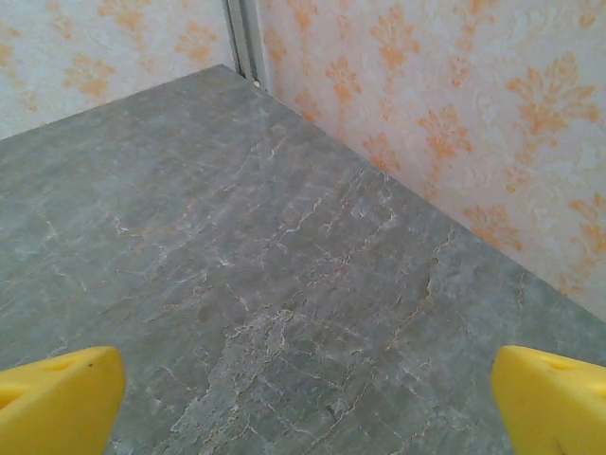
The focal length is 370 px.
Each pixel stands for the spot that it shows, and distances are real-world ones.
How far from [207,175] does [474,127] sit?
9.41 inches

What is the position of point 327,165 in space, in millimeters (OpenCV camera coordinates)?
(20, -57, 357)

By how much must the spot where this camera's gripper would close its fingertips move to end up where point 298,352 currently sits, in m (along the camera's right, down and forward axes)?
(-0.005, 0.044, 0.137)

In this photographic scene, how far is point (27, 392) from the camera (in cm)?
6.8

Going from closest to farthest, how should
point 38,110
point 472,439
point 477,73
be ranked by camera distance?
point 472,439, point 477,73, point 38,110

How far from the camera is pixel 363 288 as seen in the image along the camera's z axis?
25.9 cm

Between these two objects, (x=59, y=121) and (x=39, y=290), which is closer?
(x=39, y=290)

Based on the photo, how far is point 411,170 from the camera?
0.37m

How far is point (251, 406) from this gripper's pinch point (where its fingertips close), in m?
0.14

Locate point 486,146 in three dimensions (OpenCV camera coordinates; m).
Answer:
(0.141, -0.061, 0.288)

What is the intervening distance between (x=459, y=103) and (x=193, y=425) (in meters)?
0.29

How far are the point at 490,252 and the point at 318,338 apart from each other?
0.14 metres

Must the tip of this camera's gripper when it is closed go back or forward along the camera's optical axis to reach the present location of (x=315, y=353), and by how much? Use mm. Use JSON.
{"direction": "forward", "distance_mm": 136}

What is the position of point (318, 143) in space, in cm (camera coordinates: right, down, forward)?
(1.2, -8.3, 38.1)

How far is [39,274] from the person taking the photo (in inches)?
11.28

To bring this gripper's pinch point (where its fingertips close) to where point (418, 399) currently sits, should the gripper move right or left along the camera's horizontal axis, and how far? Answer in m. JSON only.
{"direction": "right", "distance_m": 0.063}

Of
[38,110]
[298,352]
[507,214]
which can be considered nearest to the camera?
[298,352]

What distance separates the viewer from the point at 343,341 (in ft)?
0.76

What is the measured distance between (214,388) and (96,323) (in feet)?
0.33

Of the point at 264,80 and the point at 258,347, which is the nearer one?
the point at 258,347

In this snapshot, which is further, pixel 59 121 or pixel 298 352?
pixel 59 121

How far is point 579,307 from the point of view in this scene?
238 mm

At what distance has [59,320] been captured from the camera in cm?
25.6

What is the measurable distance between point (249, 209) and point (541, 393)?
26.9cm

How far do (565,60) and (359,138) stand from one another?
0.23 m

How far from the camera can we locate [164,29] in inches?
18.45

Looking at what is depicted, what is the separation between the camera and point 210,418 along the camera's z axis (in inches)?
8.15
